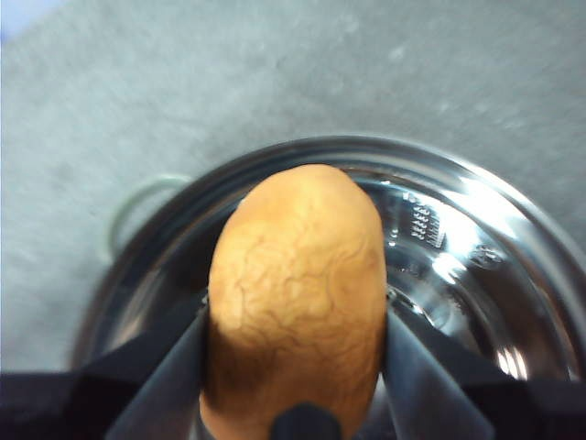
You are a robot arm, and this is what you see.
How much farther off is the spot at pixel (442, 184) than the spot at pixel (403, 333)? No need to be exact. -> Approximately 90 millimetres
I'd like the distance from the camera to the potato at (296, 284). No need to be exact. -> Approximately 96 millimetres
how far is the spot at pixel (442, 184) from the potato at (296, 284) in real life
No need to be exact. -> Approximately 124 millimetres
